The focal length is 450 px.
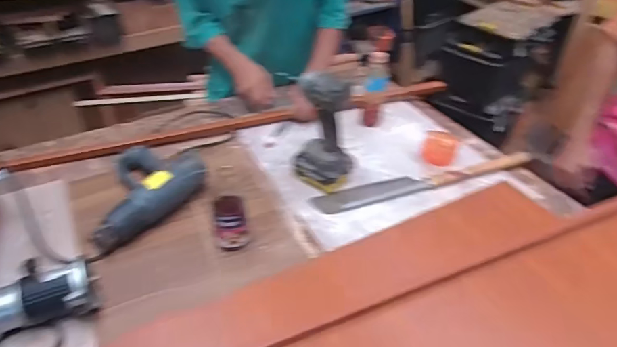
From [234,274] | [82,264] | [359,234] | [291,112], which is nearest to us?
[82,264]

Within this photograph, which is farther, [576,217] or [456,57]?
[456,57]

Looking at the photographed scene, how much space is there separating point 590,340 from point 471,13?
214.0cm

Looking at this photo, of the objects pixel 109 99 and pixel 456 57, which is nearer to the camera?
pixel 109 99

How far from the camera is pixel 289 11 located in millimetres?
1240

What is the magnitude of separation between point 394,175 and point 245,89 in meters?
0.461

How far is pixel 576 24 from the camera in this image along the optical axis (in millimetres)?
2383

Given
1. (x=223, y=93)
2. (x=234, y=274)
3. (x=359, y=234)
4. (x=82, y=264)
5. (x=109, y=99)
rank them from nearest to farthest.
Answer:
(x=82, y=264), (x=234, y=274), (x=359, y=234), (x=223, y=93), (x=109, y=99)

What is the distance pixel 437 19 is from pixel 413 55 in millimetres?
228

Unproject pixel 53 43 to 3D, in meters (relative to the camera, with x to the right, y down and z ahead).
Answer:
(-1.023, -0.523, 1.814)

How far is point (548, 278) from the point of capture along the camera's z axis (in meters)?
0.755

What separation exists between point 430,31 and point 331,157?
70.90 inches

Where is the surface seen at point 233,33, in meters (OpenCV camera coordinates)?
(-0.209, -0.387, 1.250)

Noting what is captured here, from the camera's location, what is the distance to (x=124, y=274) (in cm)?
78.9

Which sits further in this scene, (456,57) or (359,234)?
(456,57)

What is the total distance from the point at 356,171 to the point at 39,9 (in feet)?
4.872

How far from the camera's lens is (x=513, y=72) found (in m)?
2.422

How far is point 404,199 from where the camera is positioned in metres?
0.938

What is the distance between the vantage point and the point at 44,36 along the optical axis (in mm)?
1779

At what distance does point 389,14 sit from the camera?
8.073 ft

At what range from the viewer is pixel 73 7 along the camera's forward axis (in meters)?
1.795

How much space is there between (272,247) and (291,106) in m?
0.479

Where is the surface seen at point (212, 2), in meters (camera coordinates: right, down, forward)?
(-0.255, -0.453, 1.197)
